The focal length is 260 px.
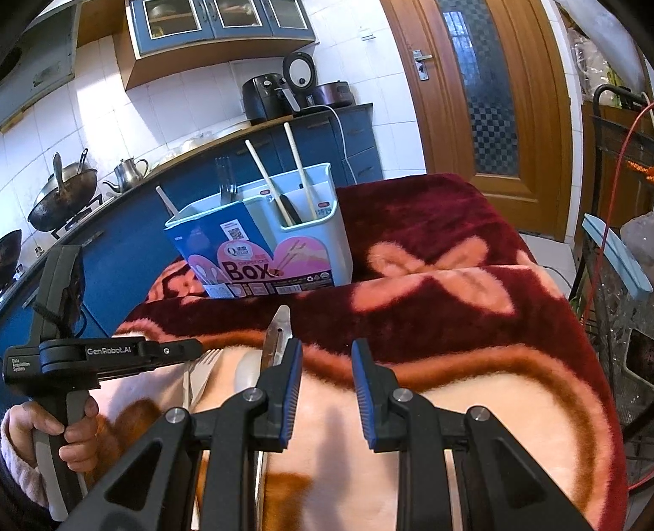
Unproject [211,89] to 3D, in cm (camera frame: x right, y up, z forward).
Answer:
(-62.6, 97.5, 107.9)

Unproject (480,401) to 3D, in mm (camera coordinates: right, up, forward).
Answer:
(92, -79, 119)

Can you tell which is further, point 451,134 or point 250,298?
point 451,134

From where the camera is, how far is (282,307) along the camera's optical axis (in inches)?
9.17

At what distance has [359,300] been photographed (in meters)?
0.23

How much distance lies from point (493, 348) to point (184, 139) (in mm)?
1416

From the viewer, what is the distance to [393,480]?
9.7 cm

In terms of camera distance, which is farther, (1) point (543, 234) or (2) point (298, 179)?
(1) point (543, 234)

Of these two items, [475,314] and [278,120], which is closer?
[475,314]

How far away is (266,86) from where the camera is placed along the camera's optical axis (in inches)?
39.87

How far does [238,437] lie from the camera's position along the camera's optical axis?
0.06 metres

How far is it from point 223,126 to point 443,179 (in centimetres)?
125.4

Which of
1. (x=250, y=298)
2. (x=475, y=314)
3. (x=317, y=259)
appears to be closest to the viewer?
(x=475, y=314)

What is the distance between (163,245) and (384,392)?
2.558ft

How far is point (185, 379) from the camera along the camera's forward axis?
195 mm

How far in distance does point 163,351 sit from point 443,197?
15.90 inches

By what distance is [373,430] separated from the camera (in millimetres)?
67

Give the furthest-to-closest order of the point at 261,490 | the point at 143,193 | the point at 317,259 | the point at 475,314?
1. the point at 143,193
2. the point at 317,259
3. the point at 475,314
4. the point at 261,490

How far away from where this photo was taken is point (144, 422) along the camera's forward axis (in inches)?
6.29

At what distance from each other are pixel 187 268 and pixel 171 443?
0.42 metres

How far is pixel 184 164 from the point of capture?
665 mm

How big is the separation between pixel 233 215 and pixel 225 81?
1447 millimetres

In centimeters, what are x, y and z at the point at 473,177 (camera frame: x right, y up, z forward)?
(79.1, 48.7, 119.8)
